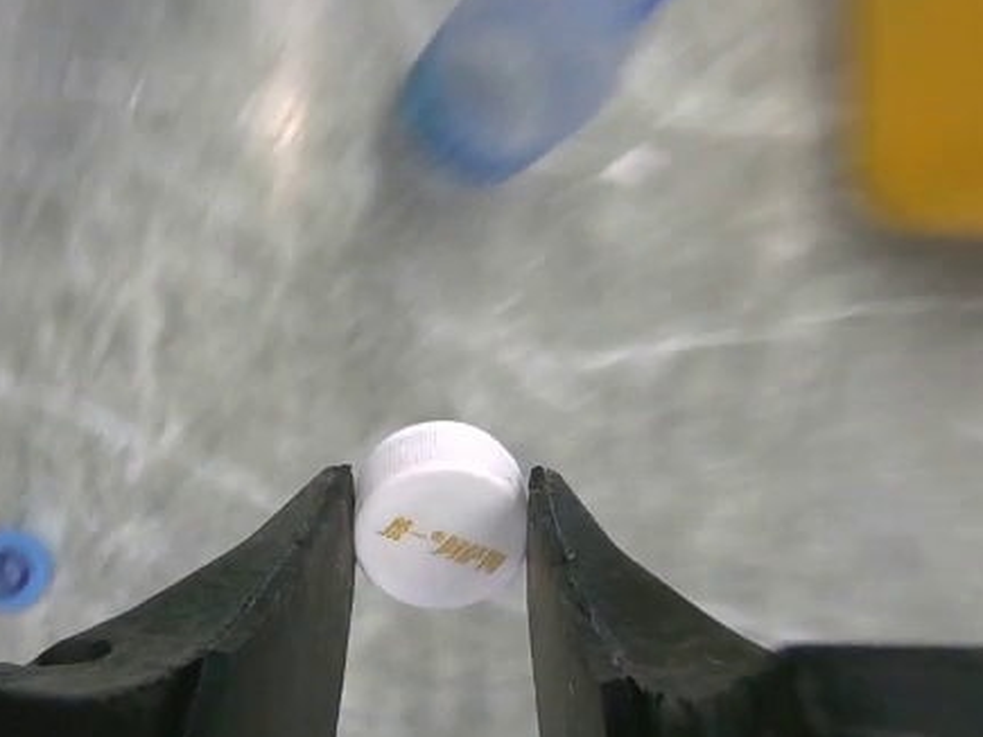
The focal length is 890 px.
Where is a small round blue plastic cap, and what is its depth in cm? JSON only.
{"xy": [10, 566], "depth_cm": 35.0}
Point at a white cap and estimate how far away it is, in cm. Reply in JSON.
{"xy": [441, 489], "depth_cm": 14.0}
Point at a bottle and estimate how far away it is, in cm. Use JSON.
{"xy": [523, 64], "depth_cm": 28.3}
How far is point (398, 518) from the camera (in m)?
0.143
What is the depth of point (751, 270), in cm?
45.1
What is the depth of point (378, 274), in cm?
38.9
